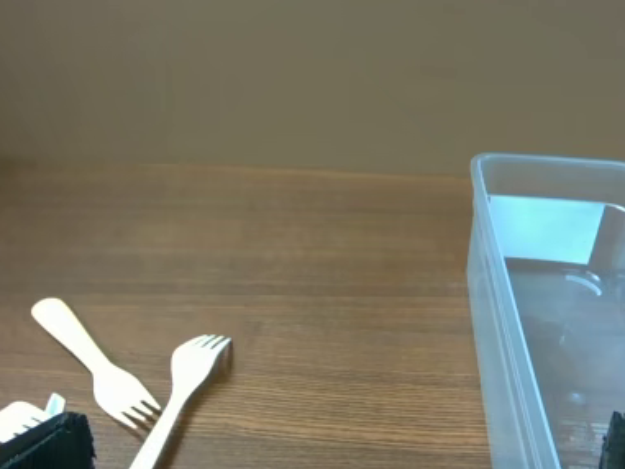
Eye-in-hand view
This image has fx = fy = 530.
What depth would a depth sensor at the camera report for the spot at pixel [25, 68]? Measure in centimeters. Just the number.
60.9
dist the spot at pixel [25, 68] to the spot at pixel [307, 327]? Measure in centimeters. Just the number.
45.8
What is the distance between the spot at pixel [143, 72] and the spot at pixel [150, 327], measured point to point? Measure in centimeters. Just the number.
32.5
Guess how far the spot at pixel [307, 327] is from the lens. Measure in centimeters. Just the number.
38.0
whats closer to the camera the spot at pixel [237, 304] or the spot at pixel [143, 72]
spot at pixel [237, 304]
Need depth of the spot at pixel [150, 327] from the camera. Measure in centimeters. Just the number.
38.3
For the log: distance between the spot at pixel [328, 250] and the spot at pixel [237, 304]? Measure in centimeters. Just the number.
10.3
